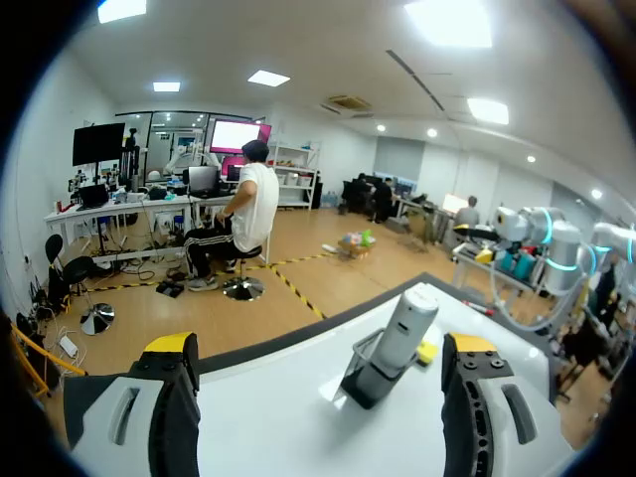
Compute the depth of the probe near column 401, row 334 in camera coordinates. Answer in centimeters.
Its depth is about 21.1 cm.
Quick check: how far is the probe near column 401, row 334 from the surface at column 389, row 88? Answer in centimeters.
353.4 cm
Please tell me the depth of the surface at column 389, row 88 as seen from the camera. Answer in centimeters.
Around 248.1 cm.
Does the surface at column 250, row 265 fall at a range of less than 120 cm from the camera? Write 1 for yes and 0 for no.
0
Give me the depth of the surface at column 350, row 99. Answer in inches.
Around 130.4 in.
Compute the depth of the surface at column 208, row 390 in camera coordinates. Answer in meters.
0.224 m or so.
